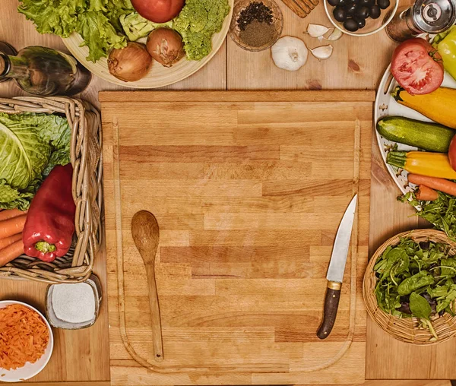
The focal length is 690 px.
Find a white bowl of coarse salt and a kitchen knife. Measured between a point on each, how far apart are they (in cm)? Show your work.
White bowl of coarse salt: at (74, 304), depth ≈ 124.3 cm
Kitchen knife: at (337, 270), depth ≈ 122.0 cm
Difference across the image ≈ 47.6 cm
Depth difference = 124.3 - 122.0 = 2.3 cm
Distance = sqrt(difference across the image^2 + depth difference^2) = sqrt(47.6^2 + 2.3^2) = 47.7 cm
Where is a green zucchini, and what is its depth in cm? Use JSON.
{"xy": [416, 133], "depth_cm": 118.1}
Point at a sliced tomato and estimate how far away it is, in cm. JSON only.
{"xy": [417, 67], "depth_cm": 112.4}
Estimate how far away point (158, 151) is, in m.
1.214
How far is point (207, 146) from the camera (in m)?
1.212
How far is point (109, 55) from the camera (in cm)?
112.2
